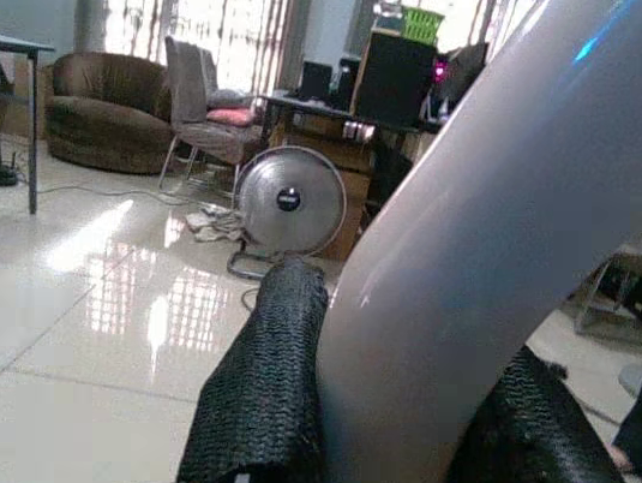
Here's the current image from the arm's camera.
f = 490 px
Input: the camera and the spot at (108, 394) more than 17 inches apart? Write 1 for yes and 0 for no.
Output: 1
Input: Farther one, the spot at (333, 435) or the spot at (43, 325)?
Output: the spot at (43, 325)
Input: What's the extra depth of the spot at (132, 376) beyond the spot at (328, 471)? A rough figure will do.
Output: roughly 41 inches
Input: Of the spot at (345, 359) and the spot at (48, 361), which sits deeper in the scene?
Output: the spot at (48, 361)
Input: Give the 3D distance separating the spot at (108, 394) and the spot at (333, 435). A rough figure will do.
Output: roughly 44 inches
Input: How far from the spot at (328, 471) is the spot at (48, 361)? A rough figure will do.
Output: roughly 48 inches
